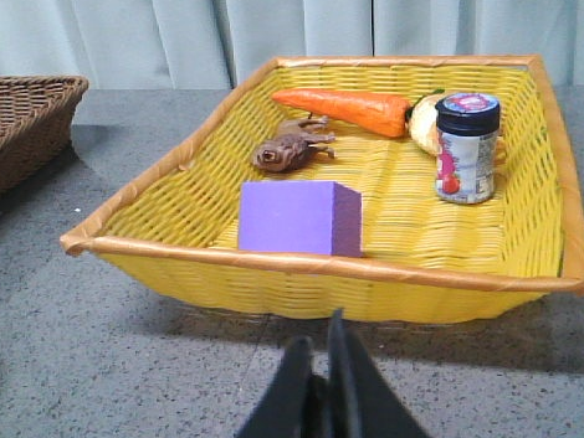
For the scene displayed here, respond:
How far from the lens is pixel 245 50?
809mm

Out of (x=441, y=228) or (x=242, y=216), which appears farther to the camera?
(x=441, y=228)

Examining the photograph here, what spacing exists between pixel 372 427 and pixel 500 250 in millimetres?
372

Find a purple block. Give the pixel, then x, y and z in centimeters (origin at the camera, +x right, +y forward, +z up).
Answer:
[297,216], at (0.3, 34.8, 0.1)

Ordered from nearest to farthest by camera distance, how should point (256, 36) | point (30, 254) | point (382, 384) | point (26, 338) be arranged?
point (382, 384)
point (26, 338)
point (30, 254)
point (256, 36)

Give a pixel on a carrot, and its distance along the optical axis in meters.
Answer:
(343, 113), 0.606 meters

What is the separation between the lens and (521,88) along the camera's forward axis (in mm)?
576

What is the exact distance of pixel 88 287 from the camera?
17.79 inches

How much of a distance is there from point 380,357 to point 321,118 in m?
0.310

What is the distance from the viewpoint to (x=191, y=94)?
82.1cm

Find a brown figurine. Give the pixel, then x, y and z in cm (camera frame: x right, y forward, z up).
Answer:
(290,150), at (-0.2, 55.0, 6.2)

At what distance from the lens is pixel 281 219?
0.351 meters

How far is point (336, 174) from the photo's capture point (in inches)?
22.03

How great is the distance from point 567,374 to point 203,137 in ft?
1.104

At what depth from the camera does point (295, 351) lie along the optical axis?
0.107m

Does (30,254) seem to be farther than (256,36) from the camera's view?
No

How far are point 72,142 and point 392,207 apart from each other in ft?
1.310

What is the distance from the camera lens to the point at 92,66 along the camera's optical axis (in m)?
0.870

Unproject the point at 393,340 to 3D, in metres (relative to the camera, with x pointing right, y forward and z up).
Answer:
(0.062, 0.371, -0.074)

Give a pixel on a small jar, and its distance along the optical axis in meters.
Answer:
(467, 145), 0.457 meters

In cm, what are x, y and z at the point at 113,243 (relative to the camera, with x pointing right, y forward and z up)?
(-10.0, 34.9, -1.4)
